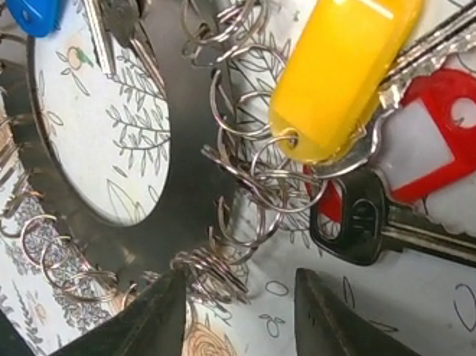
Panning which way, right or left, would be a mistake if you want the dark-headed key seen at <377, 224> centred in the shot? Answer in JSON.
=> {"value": "left"}
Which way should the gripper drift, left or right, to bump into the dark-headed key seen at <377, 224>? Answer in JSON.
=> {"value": "right"}
